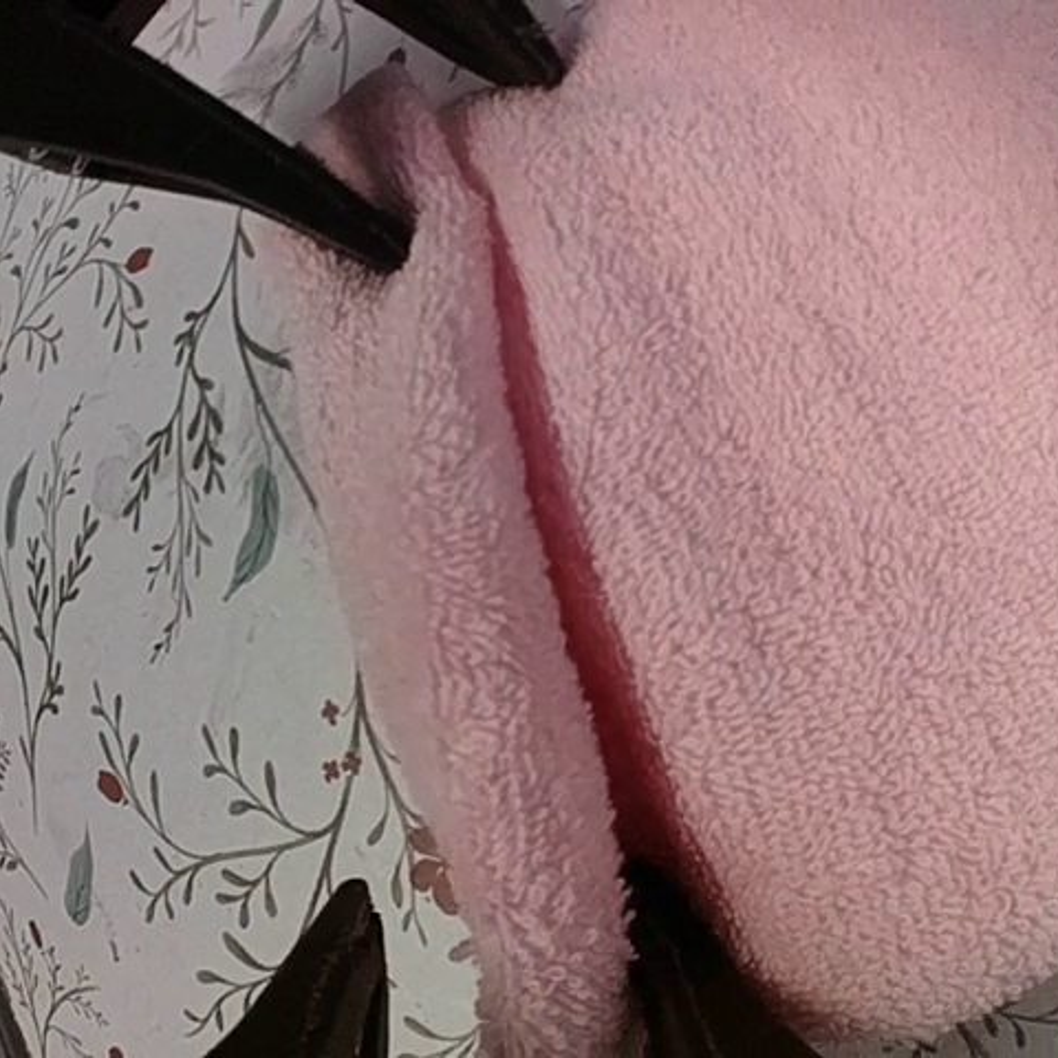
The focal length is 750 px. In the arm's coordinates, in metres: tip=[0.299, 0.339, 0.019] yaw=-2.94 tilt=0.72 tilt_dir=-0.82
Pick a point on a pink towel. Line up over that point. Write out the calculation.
Pink towel: pixel (750, 435)
Where the gripper would land: (502, 907)
Offset right in the picture ≈ 0.035 m
Offset up in the picture ≈ 0.061 m
Picture right, in the arm's axes = (cos(yaw), sin(yaw)) = (cos(-2.94), sin(-2.94)) = (-0.980, -0.200)
Picture up, in the arm's axes = (-sin(yaw), cos(yaw)) = (0.200, -0.980)
Move = offset right * picture right + offset up * picture up = 0.035 * (-0.980, -0.200) + 0.061 * (0.200, -0.980) = (-0.022, -0.067) m
Target = tip + move = (0.299, 0.339) + (-0.022, -0.067) = (0.277, 0.272) m
Length of the move = sqrt((-0.022)^2 + (-0.067)^2) = 0.071 m
Already lined up (within 0.02 m)? 0.071 >= 0.02, so no
